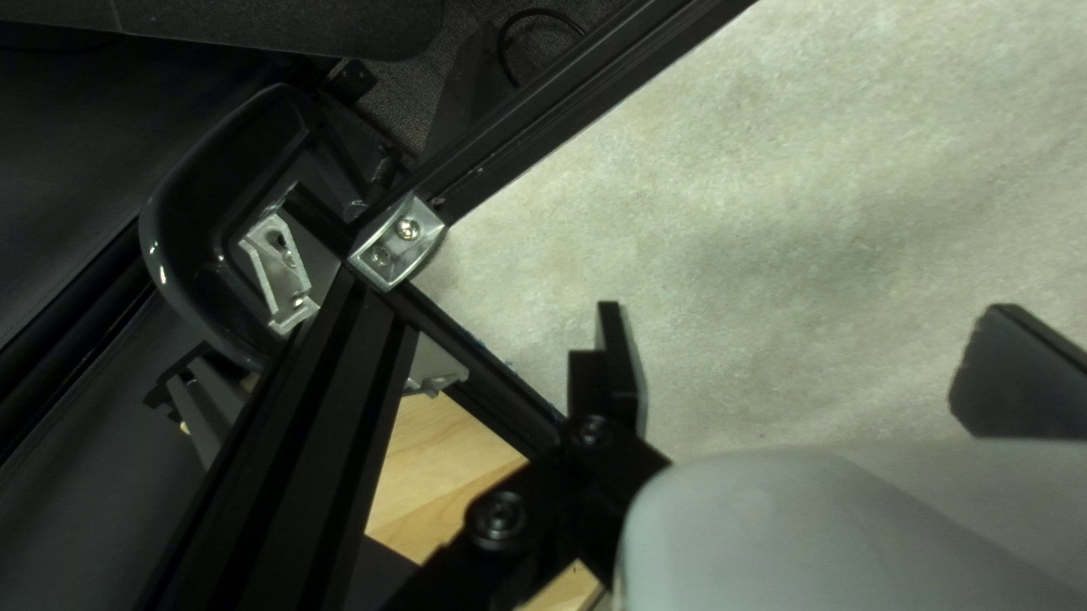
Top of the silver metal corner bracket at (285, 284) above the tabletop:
48 millimetres.
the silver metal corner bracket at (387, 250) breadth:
23 millimetres.
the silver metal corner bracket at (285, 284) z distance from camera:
204 millimetres.
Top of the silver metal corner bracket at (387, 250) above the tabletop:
18 millimetres.
